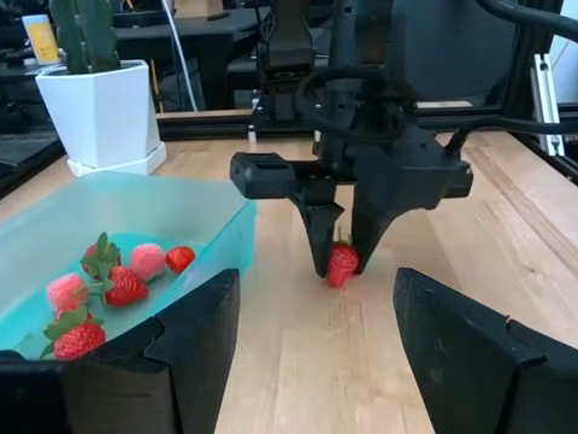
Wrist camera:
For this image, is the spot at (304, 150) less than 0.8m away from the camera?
yes

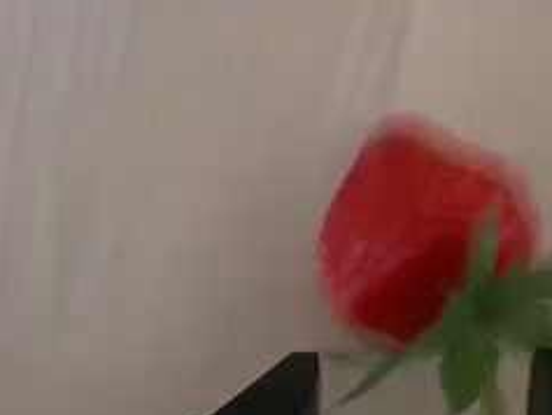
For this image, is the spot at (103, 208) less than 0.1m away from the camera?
no

